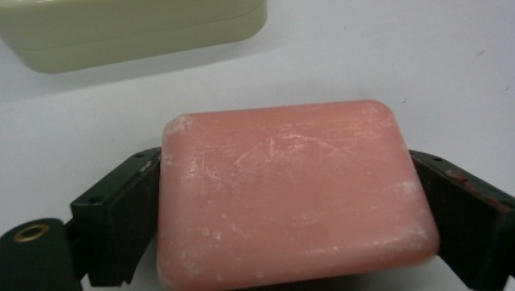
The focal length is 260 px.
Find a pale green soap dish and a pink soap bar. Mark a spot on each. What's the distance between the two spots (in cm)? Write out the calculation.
Pale green soap dish: pixel (64, 34), depth ≈ 10.8 cm
Pink soap bar: pixel (294, 203), depth ≈ 6.6 cm
Difference across the image ≈ 10.7 cm
Depth difference = 10.8 - 6.6 = 4.2 cm
Straight-line distance = √(difference across the image² + depth difference²) = √(10.7² + 4.2²) = 11.5 cm
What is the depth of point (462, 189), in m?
0.07
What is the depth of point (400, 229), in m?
0.07
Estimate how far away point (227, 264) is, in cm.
6.0
